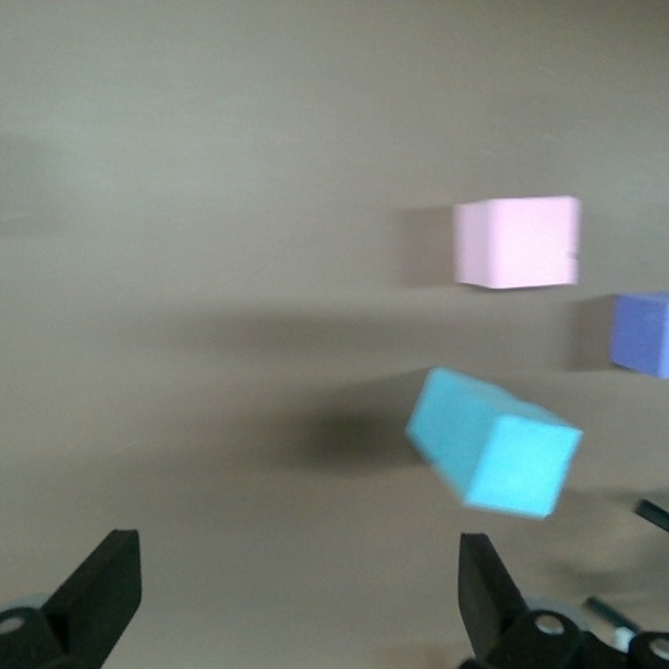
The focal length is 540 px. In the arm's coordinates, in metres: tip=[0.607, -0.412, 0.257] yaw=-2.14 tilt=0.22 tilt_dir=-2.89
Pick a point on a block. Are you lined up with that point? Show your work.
Block: pixel (501, 449)
Spot straight below the gripper: (266, 344)
Gap right in the image ~ 0.131 m
Gap up in the image ~ -0.042 m
Image right, in the arm's axes = (cos(yaw), sin(yaw)) = (cos(-2.14), sin(-2.14)) = (-0.539, -0.842)
Image up, in the arm's axes = (-sin(yaw), cos(yaw)) = (0.842, -0.539)
Move = gap right * image right + gap up * image up = 0.131 * (-0.539, -0.842) + (-0.042) * (0.842, -0.539) = (-0.106, -0.088) m
Target = tip + move = (0.607, -0.412) + (-0.106, -0.088) = (0.501, -0.500) m
Distance to move = sqrt((-0.106)**2 + (-0.088)**2) = 0.138 m
Lined up (within 0.02 m)? 0.138 >= 0.02, so no
